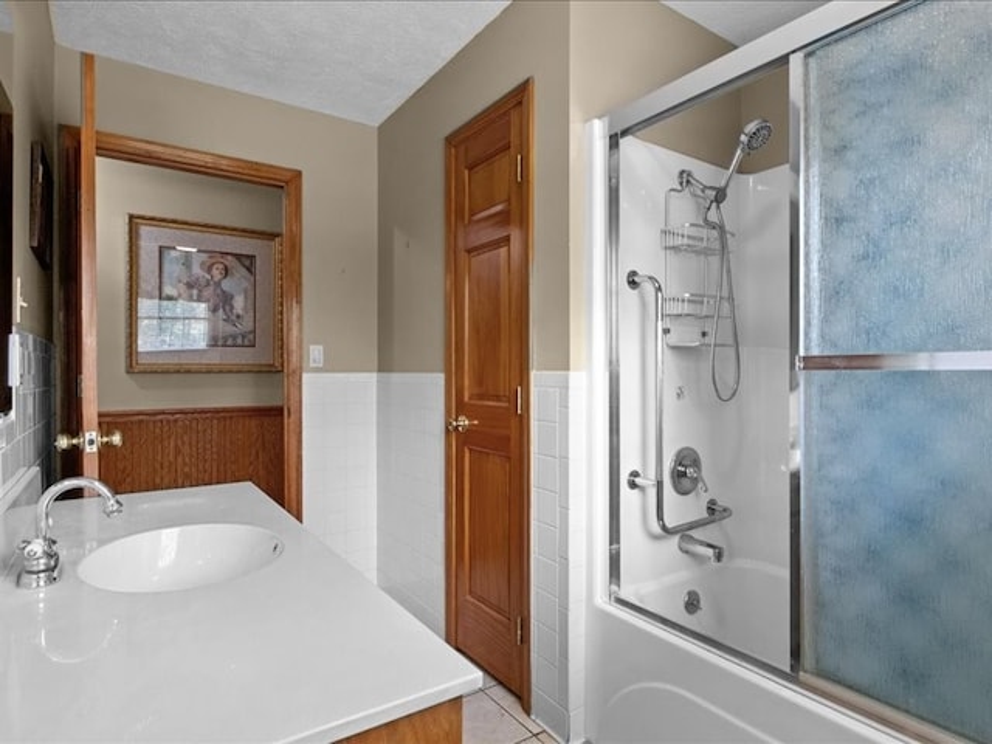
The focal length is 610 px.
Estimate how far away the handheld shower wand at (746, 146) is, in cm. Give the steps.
Edge pixels: (769, 122), (713, 200)
True size ≈ 31.7 cm
Size in pixels = sqrt((769 - 713)^2 + (200 - 122)^2) = 96 px
Depth = focal length * true size / size in pixels = 610 * 31.7 / 96 = 201.4 cm
